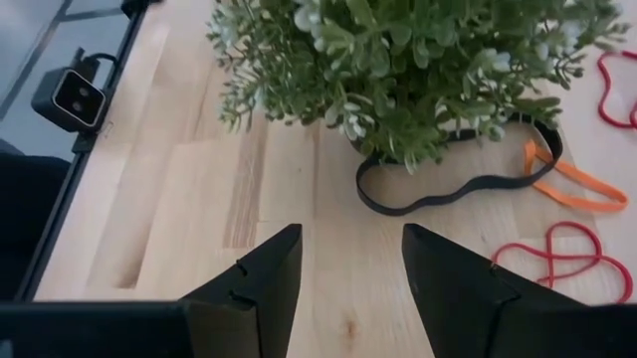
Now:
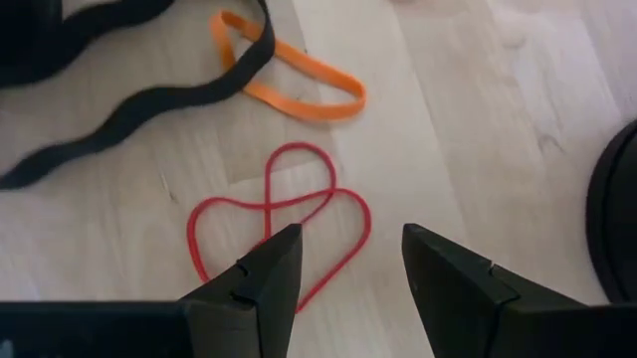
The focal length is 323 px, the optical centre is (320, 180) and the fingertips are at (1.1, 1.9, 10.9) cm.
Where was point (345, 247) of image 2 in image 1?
[609, 299]
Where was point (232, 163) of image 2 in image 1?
[521, 226]
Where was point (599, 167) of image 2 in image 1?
out of view
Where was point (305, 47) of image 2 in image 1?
[574, 165]
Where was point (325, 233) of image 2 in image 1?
[591, 285]
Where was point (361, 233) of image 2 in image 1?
[622, 292]
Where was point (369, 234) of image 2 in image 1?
[631, 294]
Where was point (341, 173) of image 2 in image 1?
[604, 247]
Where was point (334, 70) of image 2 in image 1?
[599, 181]
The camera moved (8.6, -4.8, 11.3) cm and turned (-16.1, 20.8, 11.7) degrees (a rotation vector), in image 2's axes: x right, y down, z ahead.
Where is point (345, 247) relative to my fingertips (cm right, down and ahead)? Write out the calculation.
In image 1: (609, 299)
Lens distortion: small
Corrected for the turn = (609, 299) rotated by (16.1, -20.8, -11.7) degrees = (444, 154)
Disparity in x = 444 − 345 = 99 px
Pixels from centre = 444 − 320 = 124 px
Depth = (focal length × move right − pixels from centre × move ahead) ÷ disparity = (323 × 8.6 − 124 × 11.3) ÷ 99 = (2777.8 − 1401.2) ÷ 99 = 1376.6 ÷ 99 = 13.9 cm
Right of the camera = (x − centre x) × depth ÷ focal length = (345 − 320) × 13.9 ÷ 323 = 1.1 cm
Down from the camera = (y − centre y) × depth ÷ focal length = (247 − 180) × 13.9 ÷ 323 = 2.9 cm
Offset = (right, down, depth) − fingertips = (1.1, 2.9, 13.9) − (1.1, 1.9, 10.9) = (0.0, 1.0, 3.0) cm
Is that point where the fingertips would close? no
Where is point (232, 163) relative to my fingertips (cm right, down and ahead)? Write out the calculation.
In image 1: (521, 226)
Lens distortion: small
Corrected for the turn = (521, 226) rotated by (16.1, -20.8, -11.7) degrees = (381, 109)
Disparity in x = 381 − 232 = 149 px
Pixels from centre = 381 − 320 = 61 px
Depth = (focal length × move right − pixels from centre × move ahead) ÷ disparity = (323 × 8.6 − 61 × 11.3) ÷ 149 = (2777.8 − 689.3) ÷ 149 = 2088.5 ÷ 149 = 14.0 cm
Right of the camera = (x − centre x) × depth ÷ focal length = (232 − 320) × 14.0 ÷ 323 = -3.8 cm
Down from the camera = (y − centre y) × depth ÷ focal length = (163 − 180) × 14.0 ÷ 323 = -0.7 cm
Offset = (right, down, depth) − fingertips = (-3.8, -0.7, 14.0) − (1.1, 1.9, 10.9) = (-4.9, -2.6, 3.1) cm
Is that point where the fingertips would close? no
